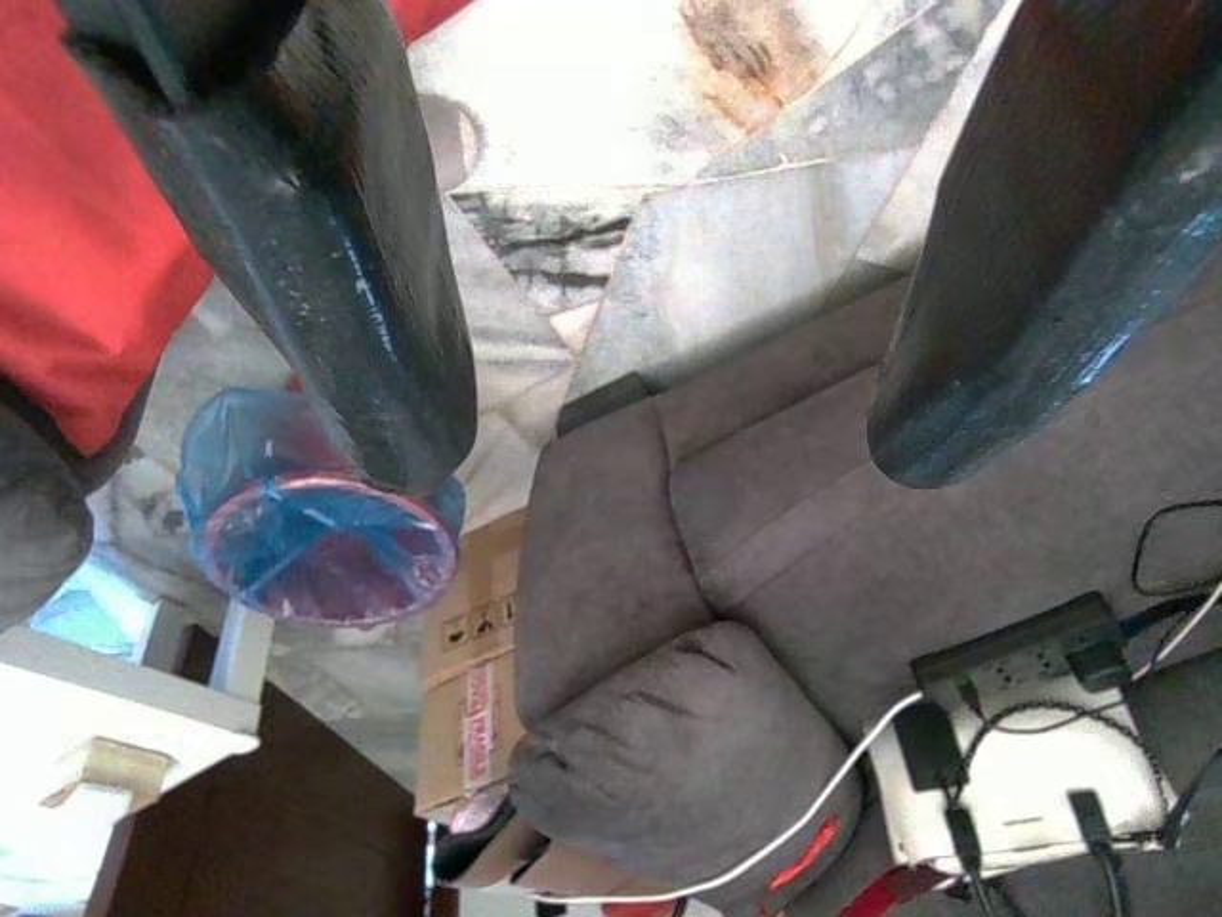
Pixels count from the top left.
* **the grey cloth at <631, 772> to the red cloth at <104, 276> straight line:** 55cm
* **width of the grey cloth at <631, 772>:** 27cm
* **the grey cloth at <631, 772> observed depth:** 68cm
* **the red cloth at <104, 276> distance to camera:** 43cm
